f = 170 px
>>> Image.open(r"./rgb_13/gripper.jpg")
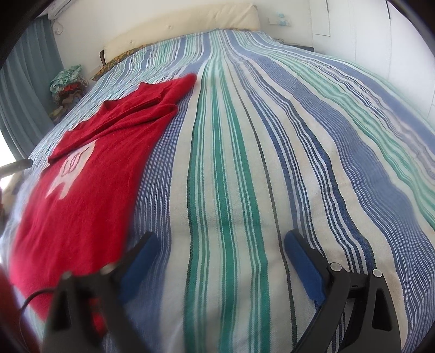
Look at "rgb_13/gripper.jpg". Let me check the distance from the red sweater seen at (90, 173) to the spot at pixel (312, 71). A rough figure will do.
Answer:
404 millimetres
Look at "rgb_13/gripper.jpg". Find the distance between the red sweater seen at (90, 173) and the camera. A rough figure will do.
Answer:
161 millimetres
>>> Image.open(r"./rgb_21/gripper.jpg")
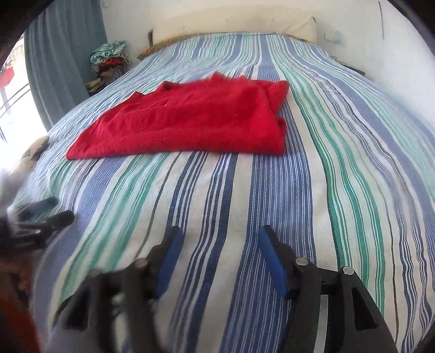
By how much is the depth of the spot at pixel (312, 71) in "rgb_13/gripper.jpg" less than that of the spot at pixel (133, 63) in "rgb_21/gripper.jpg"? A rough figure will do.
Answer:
1292 millimetres
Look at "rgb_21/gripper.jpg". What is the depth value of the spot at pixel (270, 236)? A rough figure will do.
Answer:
95 millimetres
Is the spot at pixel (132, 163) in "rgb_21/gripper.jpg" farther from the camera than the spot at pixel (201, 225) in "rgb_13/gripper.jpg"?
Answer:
Yes
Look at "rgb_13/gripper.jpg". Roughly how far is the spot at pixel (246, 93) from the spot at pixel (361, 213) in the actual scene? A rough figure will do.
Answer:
205 millimetres
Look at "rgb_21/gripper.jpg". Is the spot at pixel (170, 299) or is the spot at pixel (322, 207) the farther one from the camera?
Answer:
The spot at pixel (322, 207)
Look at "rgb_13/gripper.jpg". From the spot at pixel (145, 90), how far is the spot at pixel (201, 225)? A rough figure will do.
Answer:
354 millimetres
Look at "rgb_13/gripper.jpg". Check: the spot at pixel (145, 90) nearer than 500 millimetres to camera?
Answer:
Yes
